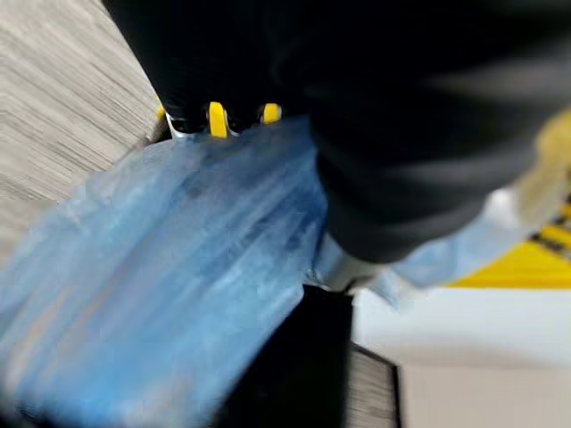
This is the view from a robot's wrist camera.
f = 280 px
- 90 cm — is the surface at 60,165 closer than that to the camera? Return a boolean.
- True
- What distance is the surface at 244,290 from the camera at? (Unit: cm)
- 12.2 cm
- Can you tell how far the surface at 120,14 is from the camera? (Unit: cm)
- 6.8 cm
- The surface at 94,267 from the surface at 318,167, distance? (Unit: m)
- 0.109 m
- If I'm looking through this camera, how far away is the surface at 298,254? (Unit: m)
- 0.119 m
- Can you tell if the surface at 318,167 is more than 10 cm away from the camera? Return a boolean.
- False
